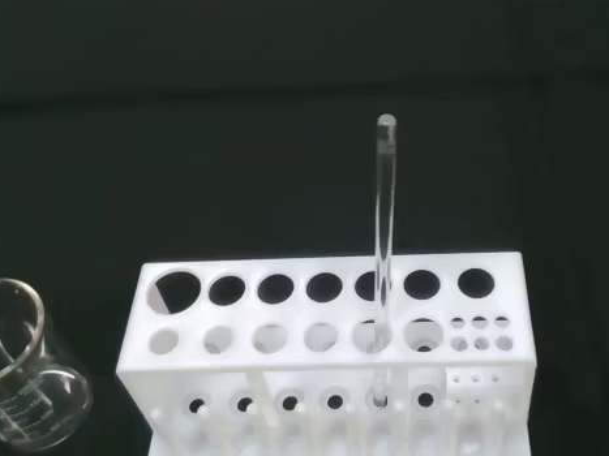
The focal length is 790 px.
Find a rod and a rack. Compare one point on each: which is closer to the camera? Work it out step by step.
Rod: at (385, 220), depth ≈ 37.6 cm
Rack: at (330, 345), depth ≈ 44.7 cm
Depths: 37.6 < 44.7
Closer to the camera: rod
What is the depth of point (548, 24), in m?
0.750
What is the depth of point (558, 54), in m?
0.722
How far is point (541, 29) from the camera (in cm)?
74.6
